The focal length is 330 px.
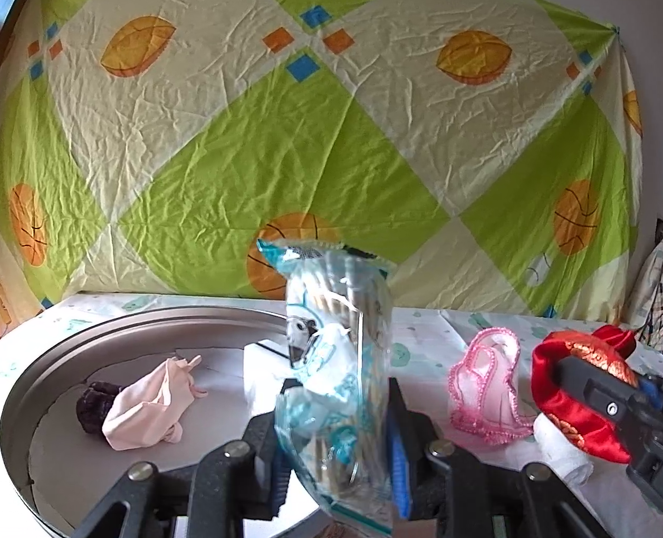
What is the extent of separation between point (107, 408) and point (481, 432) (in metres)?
0.298

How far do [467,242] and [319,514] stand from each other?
50.4 cm

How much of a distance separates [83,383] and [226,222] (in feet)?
1.015

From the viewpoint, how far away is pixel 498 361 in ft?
0.799

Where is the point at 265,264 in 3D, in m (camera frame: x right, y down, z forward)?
(-0.103, -0.008, 0.494)

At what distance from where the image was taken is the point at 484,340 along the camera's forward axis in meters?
0.271

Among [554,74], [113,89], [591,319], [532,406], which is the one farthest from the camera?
[591,319]

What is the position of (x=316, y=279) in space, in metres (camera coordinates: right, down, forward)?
(-0.005, 0.004, 0.116)

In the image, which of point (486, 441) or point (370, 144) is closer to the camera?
point (486, 441)

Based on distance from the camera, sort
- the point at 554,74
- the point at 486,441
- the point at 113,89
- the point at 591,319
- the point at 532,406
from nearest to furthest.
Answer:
the point at 486,441, the point at 532,406, the point at 113,89, the point at 554,74, the point at 591,319

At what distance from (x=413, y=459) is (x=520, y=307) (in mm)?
600

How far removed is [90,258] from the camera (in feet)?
1.519

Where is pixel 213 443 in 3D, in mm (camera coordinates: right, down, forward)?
(-90, 127, 203)

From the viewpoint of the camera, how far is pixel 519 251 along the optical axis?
532 millimetres

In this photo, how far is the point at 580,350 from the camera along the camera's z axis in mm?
116

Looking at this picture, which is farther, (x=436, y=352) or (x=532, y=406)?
(x=436, y=352)

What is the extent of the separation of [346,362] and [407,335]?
36.2cm

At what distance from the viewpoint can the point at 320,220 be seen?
1.567ft

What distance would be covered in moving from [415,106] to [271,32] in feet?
0.826

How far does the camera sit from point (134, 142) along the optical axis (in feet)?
1.374

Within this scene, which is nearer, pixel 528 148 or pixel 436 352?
pixel 436 352

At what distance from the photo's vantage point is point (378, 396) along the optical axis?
0.096 meters

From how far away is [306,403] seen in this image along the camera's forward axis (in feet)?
0.282
